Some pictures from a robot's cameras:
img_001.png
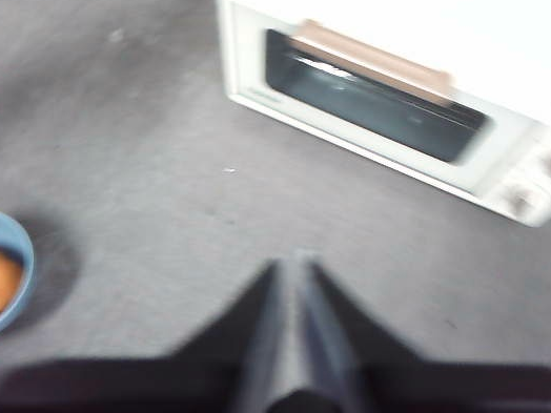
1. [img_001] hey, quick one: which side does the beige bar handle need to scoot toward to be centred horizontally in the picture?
Left
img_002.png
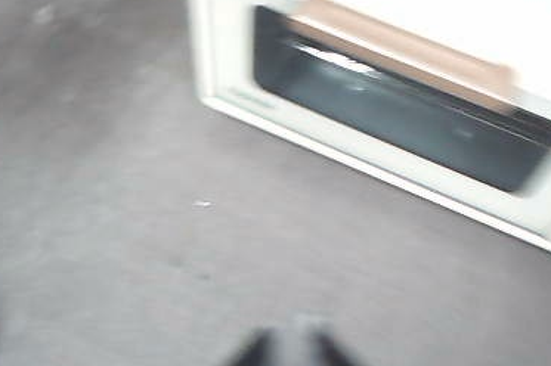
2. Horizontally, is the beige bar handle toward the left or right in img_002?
Right
